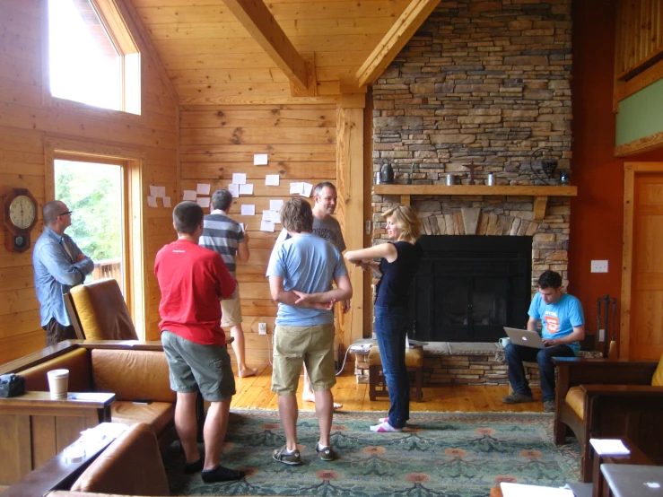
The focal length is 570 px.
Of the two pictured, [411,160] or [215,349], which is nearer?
[215,349]

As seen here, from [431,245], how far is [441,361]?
3.17 feet

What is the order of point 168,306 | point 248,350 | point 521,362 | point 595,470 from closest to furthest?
point 595,470, point 168,306, point 521,362, point 248,350

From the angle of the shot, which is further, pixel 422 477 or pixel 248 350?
pixel 248 350

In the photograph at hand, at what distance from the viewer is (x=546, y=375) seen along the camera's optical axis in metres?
3.95

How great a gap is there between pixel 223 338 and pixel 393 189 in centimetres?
231

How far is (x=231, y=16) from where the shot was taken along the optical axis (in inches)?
182

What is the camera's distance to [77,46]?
414 cm

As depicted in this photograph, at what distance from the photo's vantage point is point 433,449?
3359 mm

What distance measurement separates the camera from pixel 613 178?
4.89 m

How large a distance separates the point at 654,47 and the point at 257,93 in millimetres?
3151

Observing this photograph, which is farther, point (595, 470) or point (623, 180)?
point (623, 180)

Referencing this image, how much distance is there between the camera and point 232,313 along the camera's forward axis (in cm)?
464

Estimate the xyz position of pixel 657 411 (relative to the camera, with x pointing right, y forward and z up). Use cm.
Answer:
(164, 289, -82)

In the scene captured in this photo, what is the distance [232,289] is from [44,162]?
1.77 m

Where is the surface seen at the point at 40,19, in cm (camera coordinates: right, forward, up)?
(-183, 361, 144)

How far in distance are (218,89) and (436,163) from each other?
2.04 metres

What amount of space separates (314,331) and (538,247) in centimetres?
259

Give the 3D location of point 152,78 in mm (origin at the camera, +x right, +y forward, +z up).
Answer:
(-1528, 4895, 1448)

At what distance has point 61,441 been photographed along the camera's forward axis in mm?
2309

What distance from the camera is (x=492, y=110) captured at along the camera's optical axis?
4.74 m

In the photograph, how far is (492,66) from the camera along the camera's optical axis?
4.72 metres

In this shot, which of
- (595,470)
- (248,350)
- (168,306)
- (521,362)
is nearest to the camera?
(595,470)
